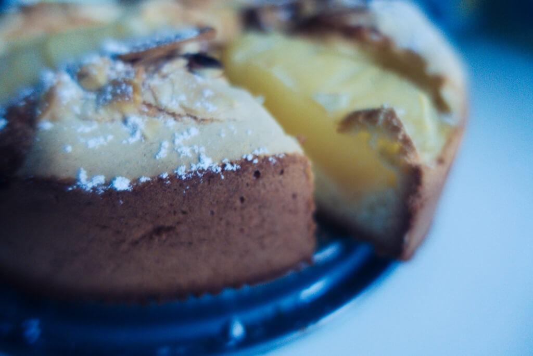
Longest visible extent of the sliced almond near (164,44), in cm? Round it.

Looks like 2 cm.

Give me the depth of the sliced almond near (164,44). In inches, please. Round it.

That's 4 in.

